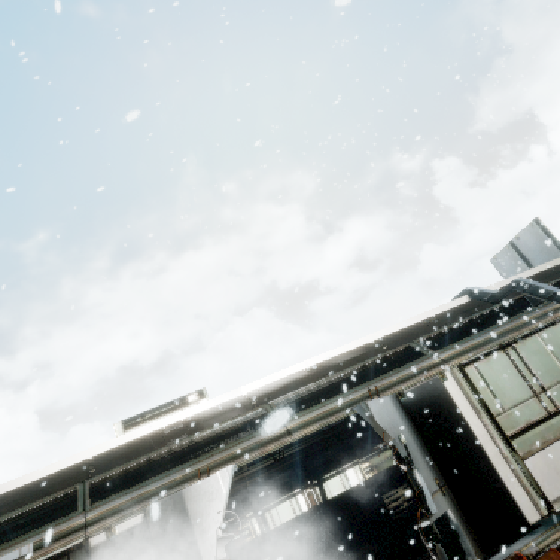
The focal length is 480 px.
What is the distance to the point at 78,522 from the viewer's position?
8.06 meters

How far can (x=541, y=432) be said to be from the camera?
31.3ft

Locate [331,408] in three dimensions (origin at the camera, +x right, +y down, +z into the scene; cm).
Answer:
(95, 236, 957)

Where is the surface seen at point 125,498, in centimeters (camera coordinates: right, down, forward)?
(-257, 352, 836)

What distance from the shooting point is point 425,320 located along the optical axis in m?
13.6

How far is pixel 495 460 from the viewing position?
367 inches

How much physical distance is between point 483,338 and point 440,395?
6.64 ft

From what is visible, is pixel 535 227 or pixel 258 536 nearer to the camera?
pixel 258 536

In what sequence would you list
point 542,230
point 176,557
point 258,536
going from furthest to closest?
point 542,230
point 258,536
point 176,557

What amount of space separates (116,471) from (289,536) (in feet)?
28.2

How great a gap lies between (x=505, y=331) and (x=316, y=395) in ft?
18.7

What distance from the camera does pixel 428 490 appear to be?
8309 mm

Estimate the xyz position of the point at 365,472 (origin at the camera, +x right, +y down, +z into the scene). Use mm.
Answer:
(2771, 6204, 17027)

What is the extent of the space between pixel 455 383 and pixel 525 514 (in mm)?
2267

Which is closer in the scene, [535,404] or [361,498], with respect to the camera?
[535,404]

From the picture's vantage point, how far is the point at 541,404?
386 inches

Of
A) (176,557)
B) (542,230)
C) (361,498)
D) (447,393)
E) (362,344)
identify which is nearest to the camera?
(176,557)

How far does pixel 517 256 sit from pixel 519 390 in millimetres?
13433

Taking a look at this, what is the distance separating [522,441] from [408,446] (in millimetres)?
2345

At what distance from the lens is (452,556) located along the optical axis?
8.64 m

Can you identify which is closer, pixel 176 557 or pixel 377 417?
pixel 176 557

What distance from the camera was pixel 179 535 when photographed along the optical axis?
752 centimetres

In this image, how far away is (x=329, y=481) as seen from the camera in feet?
54.7
